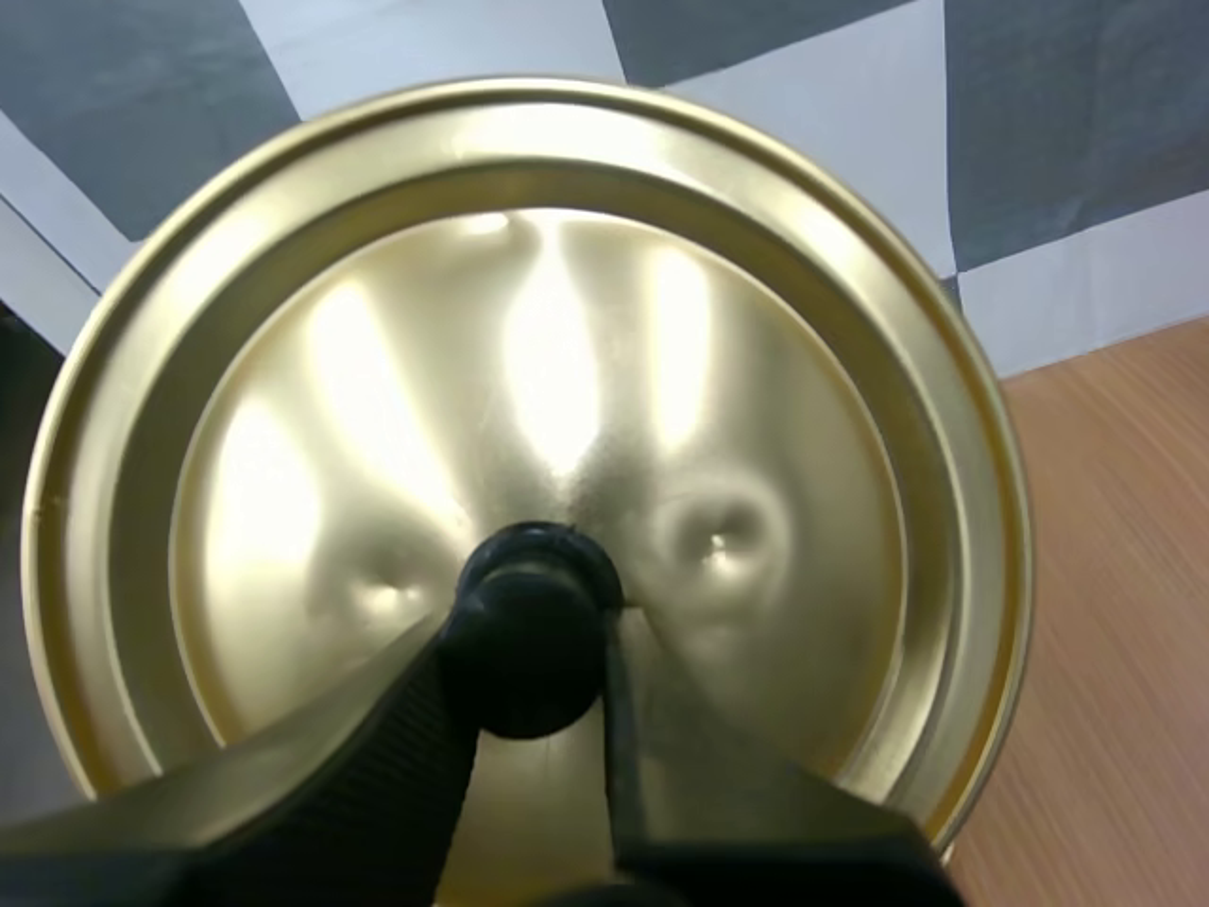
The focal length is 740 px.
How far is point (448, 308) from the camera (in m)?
0.148
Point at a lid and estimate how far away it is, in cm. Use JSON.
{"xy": [467, 310], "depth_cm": 14.8}
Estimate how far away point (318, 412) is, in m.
0.149
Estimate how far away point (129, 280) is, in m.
0.137
